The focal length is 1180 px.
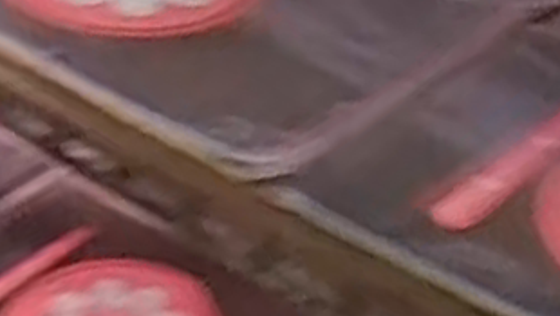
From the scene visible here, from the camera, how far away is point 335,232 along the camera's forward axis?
20.69 inches

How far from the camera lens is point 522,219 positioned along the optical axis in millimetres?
542

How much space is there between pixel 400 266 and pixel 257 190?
0.276 ft

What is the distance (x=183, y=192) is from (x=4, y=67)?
141 millimetres

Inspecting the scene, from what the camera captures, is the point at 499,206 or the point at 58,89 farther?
the point at 58,89

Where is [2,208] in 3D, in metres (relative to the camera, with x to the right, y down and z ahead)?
(-0.251, 0.046, 1.078)

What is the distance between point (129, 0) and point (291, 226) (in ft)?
0.81

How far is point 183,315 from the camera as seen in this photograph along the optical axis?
37.80 inches

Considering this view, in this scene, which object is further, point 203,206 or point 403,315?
point 203,206

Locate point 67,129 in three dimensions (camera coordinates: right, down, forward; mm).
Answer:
(-115, -16, 642)

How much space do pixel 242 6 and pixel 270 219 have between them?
0.731 ft

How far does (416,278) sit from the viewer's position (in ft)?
1.65

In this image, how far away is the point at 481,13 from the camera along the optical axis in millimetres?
751

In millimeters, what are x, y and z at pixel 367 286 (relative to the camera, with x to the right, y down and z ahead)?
(39, 57, 525)

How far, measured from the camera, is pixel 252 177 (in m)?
0.56

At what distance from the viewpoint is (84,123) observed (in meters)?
0.64

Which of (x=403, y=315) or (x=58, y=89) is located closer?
(x=403, y=315)

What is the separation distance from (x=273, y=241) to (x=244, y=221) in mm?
20

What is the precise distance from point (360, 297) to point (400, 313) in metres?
0.02

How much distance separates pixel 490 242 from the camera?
20.77 inches

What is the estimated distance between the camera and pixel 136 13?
717 millimetres
